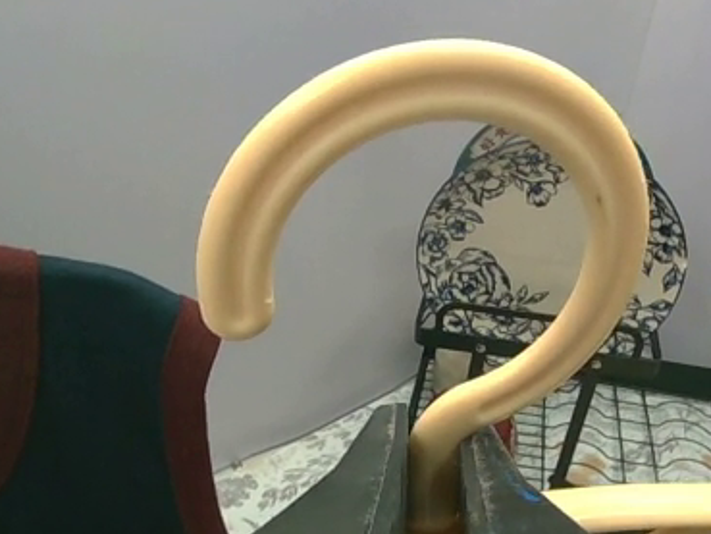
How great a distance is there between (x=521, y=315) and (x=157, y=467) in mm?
391

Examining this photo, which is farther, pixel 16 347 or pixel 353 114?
pixel 16 347

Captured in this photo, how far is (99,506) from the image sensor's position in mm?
316

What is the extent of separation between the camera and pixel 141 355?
277 mm

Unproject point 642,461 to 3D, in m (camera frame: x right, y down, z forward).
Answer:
(0.324, 0.219, 0.809)

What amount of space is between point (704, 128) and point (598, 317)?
845mm

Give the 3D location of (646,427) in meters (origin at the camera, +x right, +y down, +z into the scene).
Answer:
(0.345, 0.189, 0.855)

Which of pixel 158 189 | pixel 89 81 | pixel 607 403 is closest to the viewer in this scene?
pixel 89 81

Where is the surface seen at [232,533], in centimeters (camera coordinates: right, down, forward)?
(-12.1, 26.3, 74.2)

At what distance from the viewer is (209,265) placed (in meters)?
0.102

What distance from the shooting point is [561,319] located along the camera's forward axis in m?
0.120

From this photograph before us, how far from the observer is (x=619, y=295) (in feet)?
0.372

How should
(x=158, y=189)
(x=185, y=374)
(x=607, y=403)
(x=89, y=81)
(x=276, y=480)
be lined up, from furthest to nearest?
(x=607, y=403) → (x=276, y=480) → (x=158, y=189) → (x=89, y=81) → (x=185, y=374)

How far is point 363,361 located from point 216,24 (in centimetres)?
42.0

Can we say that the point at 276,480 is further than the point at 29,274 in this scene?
Yes

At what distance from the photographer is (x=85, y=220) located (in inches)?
24.47

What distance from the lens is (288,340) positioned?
803mm

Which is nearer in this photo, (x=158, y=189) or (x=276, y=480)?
(x=158, y=189)

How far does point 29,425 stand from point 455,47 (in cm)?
25.1

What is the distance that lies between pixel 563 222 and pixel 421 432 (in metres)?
0.495

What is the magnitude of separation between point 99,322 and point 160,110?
37.7 cm

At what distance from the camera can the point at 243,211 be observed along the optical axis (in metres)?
0.098

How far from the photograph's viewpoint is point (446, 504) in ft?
0.421
